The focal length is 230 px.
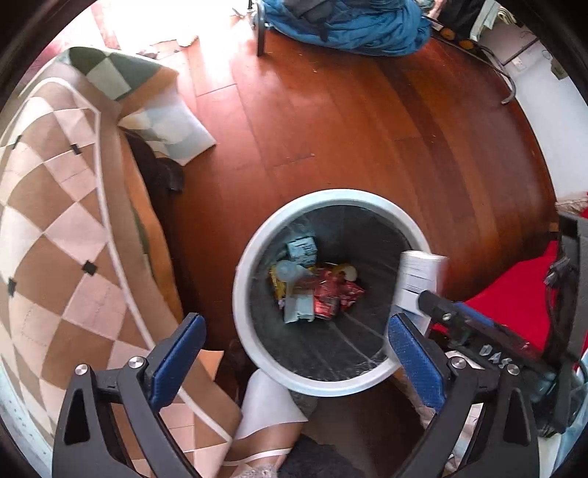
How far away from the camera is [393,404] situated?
52.5cm

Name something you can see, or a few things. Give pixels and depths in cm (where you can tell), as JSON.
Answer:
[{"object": "box", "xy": [418, 283]}, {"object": "round grey-rimmed waste bin", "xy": [239, 272], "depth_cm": 22.9}, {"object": "reddish wooden floor", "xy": [348, 128], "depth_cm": 53.6}, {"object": "checked brown-and-cream cloth", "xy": [59, 235]}]

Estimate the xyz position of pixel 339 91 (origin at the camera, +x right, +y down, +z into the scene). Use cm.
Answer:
(13.1, -45.9, 53.8)

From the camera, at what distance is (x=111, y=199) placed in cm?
17.2

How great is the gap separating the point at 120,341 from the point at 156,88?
14.02 inches

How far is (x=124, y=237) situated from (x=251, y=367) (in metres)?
0.426

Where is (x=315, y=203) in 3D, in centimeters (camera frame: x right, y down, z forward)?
(2.2, -4.8, 23.9)

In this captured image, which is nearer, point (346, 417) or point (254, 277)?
point (254, 277)

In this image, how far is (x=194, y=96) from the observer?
49.6 cm

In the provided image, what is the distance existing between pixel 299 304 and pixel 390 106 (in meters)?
0.634

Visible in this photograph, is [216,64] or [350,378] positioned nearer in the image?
[350,378]

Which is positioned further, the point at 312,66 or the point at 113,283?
the point at 312,66

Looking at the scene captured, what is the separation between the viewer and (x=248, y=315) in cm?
23.4

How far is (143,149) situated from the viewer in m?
0.329

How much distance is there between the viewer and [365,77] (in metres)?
0.550

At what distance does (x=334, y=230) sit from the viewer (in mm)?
357

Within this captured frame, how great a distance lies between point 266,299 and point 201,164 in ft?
1.210

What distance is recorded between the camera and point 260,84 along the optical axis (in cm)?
51.6
